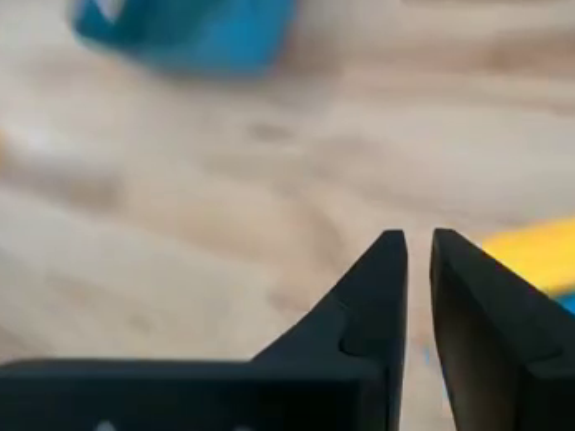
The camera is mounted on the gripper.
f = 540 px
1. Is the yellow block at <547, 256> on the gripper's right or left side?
Right.
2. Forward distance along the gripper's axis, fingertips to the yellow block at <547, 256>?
0.10 metres.
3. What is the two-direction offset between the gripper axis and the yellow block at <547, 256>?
0.06 metres to the right and 0.06 metres down.
